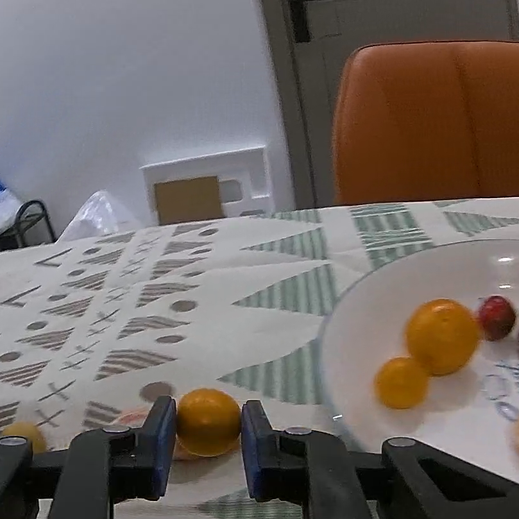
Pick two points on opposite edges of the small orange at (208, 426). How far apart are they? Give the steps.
Actual size ≈ 2.0 cm
Edges: (208, 388), (208, 457)
Size in the image = 457 - 388 = 69 px
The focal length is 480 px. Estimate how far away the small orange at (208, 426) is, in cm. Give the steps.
Distance = focal length × actual size / size in the image = 480 × 2.0 / 69 = 13.9 cm
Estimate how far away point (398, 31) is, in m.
1.312
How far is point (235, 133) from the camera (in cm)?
161.1
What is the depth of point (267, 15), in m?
1.379
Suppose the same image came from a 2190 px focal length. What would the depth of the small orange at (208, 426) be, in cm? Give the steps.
Distance = focal length × actual size / size in the image = 2190 × 2.0 / 69 = 63.5 cm
